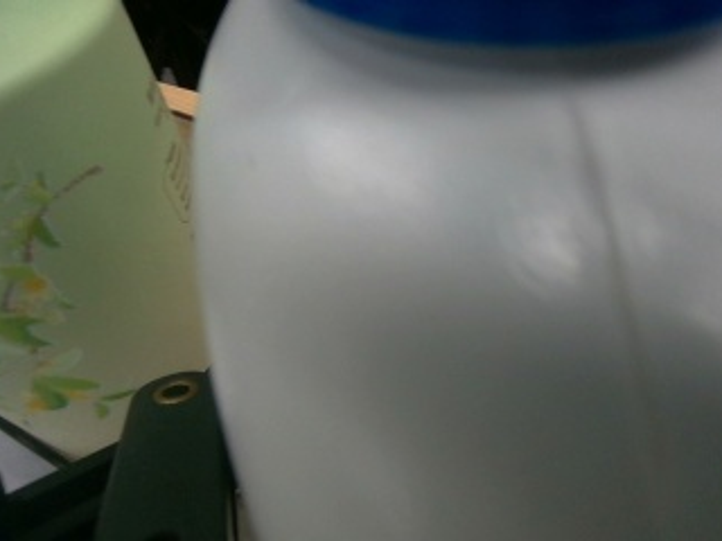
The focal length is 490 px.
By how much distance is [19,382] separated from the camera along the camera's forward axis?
115mm

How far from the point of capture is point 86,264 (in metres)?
0.101

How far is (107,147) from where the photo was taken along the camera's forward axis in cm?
9.5

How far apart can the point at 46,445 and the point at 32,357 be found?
0.048m

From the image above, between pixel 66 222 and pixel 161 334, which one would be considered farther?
pixel 161 334

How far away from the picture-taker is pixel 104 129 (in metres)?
0.094

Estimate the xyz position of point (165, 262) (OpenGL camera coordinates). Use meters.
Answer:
(-0.044, 0.002, -0.116)

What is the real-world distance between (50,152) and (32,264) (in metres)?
0.022

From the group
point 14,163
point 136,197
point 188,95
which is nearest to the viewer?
point 14,163

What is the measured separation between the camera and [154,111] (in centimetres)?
10.7

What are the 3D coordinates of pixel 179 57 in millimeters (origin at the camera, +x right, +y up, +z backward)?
(-492, 583, -1379)

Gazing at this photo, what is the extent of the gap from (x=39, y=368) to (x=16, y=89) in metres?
0.061

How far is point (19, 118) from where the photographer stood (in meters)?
0.082

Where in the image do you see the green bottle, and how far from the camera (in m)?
(50, 204), 0.091 m

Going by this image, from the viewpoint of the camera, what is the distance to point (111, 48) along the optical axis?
0.311 feet

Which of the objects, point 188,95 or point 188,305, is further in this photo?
point 188,95

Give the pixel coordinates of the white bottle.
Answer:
[535,282]

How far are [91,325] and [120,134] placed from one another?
42 mm

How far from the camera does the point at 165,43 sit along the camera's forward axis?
135.4 cm
